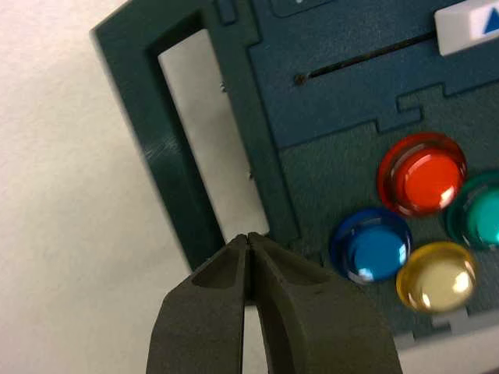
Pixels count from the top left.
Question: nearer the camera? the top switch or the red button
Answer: top switch

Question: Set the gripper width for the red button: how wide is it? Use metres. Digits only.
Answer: 0.03

